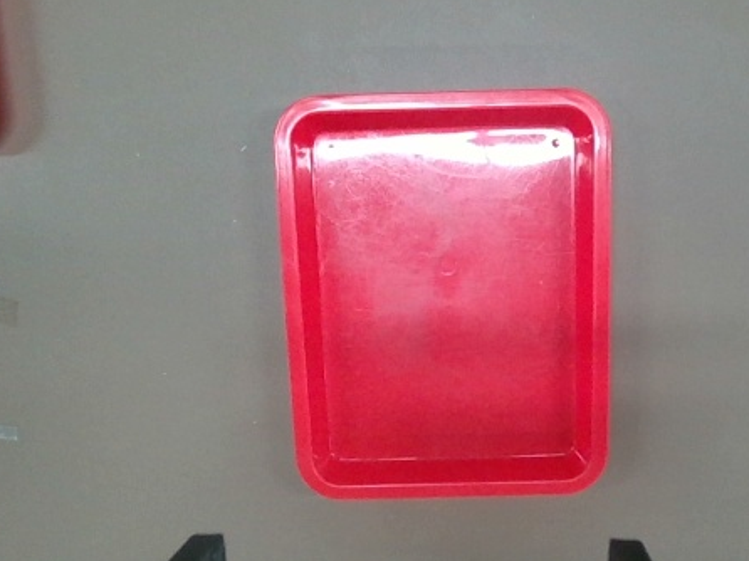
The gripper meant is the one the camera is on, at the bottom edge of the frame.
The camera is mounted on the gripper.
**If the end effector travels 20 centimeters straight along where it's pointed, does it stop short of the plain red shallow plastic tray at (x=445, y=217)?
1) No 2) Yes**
2)

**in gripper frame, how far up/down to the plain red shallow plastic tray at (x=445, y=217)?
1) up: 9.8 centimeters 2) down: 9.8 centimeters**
1)

